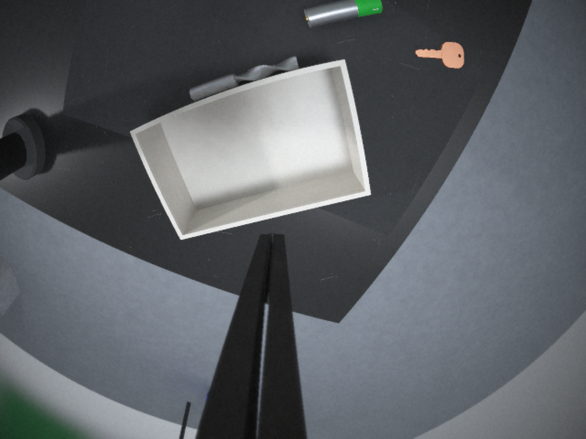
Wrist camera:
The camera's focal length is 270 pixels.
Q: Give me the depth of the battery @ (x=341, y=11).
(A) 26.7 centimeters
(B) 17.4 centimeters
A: B
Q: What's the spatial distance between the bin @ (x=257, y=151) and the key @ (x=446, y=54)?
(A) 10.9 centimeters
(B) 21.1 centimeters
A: B
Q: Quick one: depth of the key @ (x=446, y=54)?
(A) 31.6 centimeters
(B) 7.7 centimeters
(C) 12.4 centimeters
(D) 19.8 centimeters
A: D
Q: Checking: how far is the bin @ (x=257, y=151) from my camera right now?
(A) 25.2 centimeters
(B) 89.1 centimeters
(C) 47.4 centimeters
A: A
